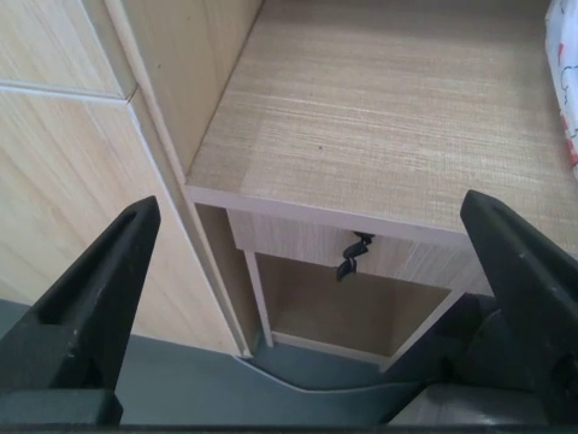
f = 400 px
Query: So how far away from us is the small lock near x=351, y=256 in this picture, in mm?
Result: 366 millimetres
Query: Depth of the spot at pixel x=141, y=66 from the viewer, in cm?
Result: 24.7 centimetres
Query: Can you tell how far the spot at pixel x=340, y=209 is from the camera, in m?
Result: 0.332 metres
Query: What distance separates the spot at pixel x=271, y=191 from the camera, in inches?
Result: 13.4 inches
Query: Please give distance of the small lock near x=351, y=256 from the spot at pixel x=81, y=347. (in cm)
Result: 30.5 centimetres
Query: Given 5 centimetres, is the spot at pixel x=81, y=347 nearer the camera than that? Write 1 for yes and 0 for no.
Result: 0
